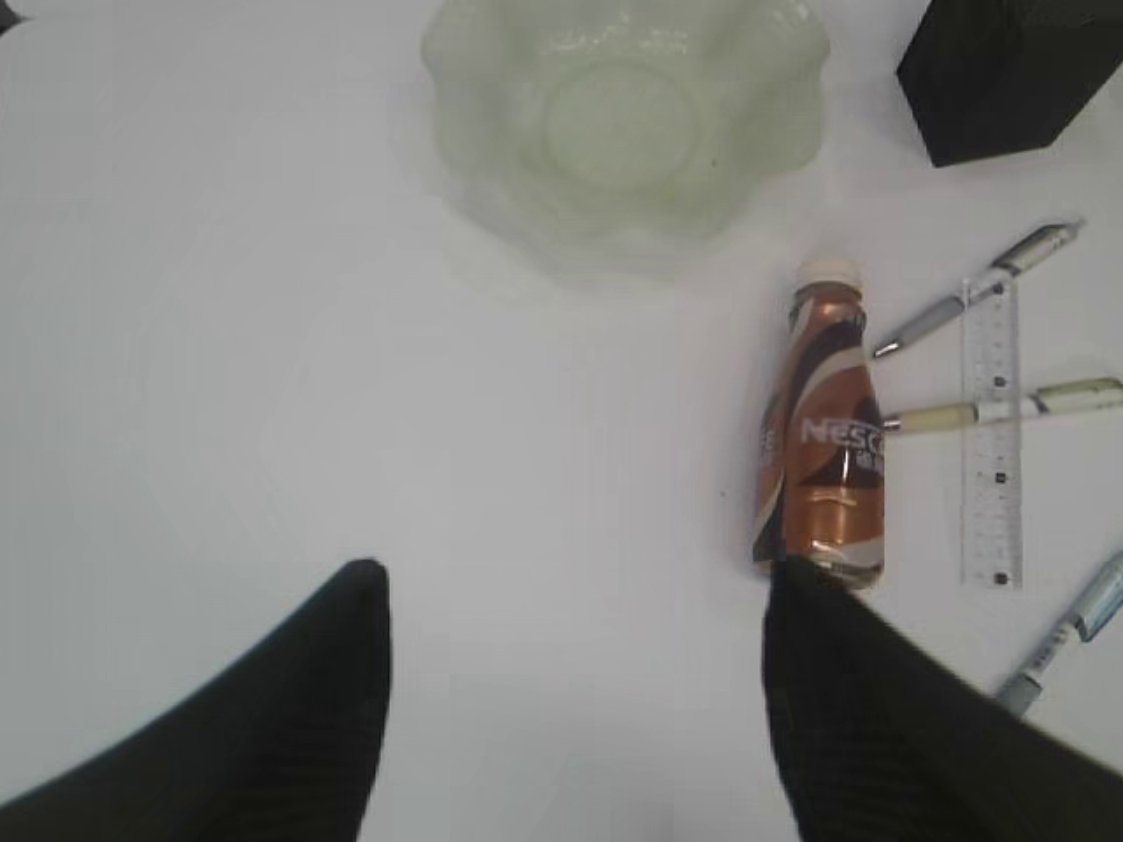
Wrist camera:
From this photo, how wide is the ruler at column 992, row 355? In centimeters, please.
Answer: 2.6
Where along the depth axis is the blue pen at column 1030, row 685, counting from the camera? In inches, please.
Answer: 15.6
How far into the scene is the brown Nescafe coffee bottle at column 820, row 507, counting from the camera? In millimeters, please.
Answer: 377
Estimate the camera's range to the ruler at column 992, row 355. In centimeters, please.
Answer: 45.4
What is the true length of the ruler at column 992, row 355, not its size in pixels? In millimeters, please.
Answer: 167
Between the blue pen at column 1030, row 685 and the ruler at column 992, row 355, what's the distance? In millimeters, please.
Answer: 164
